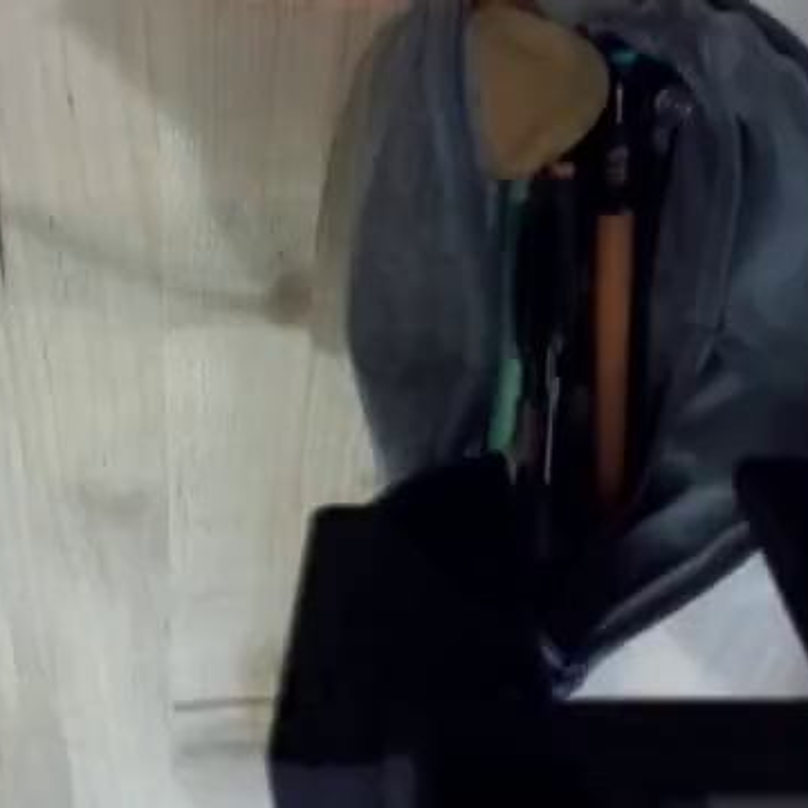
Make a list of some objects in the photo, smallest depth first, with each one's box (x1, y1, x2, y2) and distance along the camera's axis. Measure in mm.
beige eraser: [469, 4, 608, 180], 202 mm
orange pen: [595, 79, 635, 518], 217 mm

